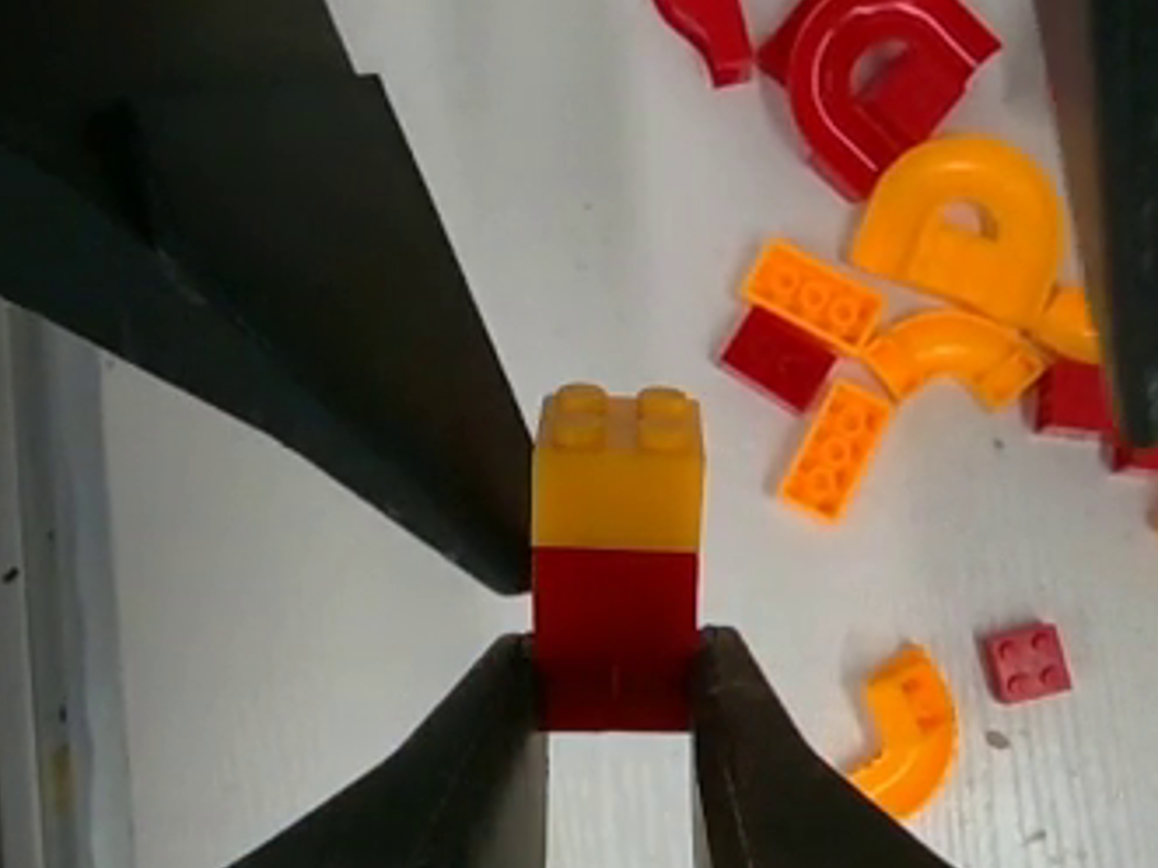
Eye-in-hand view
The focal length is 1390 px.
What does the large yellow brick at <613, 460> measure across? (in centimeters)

1.5 centimeters

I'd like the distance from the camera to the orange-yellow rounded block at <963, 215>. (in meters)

0.337 meters

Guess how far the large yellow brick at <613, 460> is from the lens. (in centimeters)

13.0 centimeters

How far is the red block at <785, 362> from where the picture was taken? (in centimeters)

32.5 centimeters

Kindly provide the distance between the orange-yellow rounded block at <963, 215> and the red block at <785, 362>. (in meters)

0.059 meters

